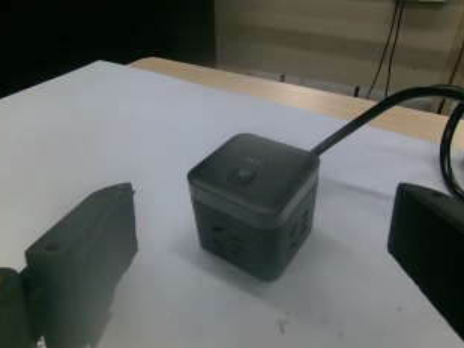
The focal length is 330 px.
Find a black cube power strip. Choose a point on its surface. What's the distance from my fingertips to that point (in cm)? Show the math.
Where the fingertips would meet: pixel (258, 198), depth ≈ 11.2 cm
Black cube power strip: pixel (253, 180), depth ≈ 17.2 cm
Forward = object depth - fingertip depth = 17.2 - 11.2 = 6.0 cm
Right of the fingertips ≈ 0.2 cm
Down from the fingertips ≈ -0.6 cm
Straight-line distance = √(forward² + right² + down²) = √(6.0² + 0.2² + (-0.6)²) = 6.0 cm
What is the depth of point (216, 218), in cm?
18.0
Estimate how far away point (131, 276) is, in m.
0.20
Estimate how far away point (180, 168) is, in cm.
28.2
